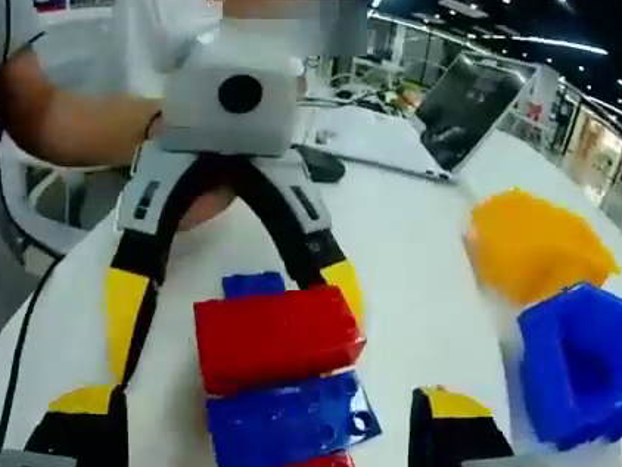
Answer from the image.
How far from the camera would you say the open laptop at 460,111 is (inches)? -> 19.7 inches
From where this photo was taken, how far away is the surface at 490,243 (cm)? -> 28.9 centimeters
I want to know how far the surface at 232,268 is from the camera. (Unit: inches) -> 9.4 inches
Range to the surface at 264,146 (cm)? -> 17.4 centimeters
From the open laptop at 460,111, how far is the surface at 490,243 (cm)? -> 32.8 centimeters
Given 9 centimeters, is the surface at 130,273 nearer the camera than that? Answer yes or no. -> no
